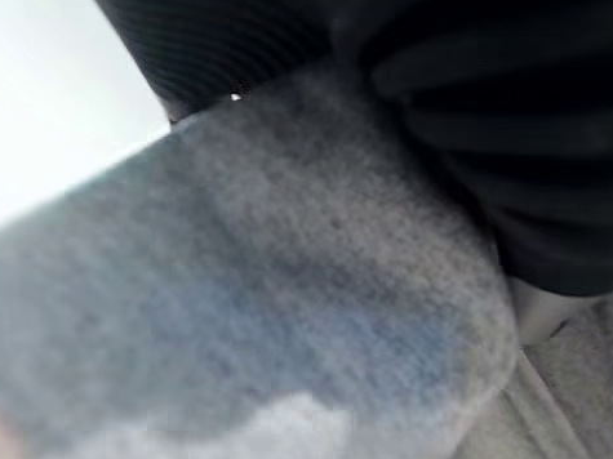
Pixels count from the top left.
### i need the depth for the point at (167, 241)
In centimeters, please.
about 7 centimeters

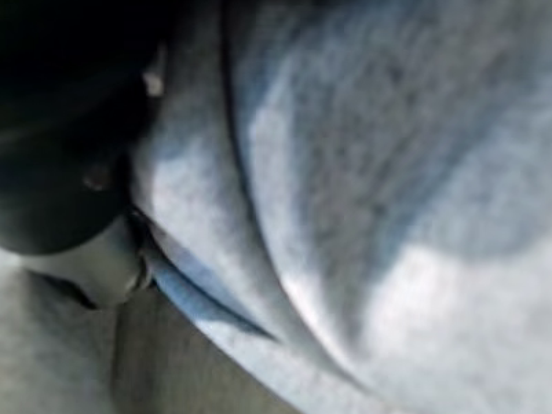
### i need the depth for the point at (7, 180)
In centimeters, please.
about 6 centimeters

